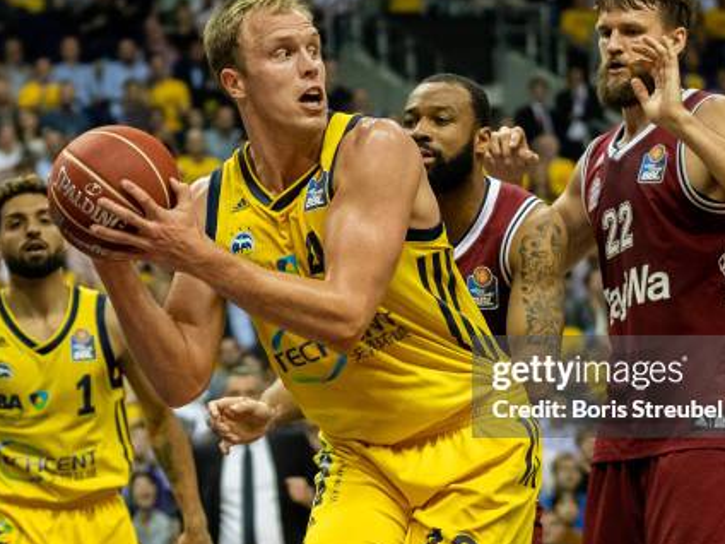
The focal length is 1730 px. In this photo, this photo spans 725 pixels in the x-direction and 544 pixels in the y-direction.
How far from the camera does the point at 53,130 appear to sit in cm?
1660

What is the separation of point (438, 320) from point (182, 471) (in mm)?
2895

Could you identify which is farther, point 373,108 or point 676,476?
point 373,108

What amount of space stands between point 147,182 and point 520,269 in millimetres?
2097

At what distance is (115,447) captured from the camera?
7643 millimetres

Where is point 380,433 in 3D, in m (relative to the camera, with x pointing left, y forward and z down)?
(-0.05, 5.15, 0.48)

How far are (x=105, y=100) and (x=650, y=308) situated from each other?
12775mm

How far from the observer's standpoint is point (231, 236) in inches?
203

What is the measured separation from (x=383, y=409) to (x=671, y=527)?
1145mm

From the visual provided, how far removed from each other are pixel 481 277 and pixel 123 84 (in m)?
12.4

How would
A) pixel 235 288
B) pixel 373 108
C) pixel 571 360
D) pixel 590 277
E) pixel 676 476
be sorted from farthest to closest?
1. pixel 373 108
2. pixel 590 277
3. pixel 571 360
4. pixel 676 476
5. pixel 235 288

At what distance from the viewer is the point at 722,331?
576 cm

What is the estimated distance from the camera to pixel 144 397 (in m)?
7.74

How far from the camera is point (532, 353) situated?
20.2ft

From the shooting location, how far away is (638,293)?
5863mm

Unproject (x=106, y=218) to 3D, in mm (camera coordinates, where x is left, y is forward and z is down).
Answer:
(662, 4486, -139)

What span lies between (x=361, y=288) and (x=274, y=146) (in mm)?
696

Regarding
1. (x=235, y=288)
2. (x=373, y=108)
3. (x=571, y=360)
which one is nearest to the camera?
(x=235, y=288)

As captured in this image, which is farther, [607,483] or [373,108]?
[373,108]

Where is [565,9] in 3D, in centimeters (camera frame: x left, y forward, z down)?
(-266, 2273, -345)

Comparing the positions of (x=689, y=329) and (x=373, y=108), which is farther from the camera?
(x=373, y=108)

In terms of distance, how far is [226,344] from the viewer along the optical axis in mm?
13549

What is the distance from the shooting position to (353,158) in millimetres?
4961
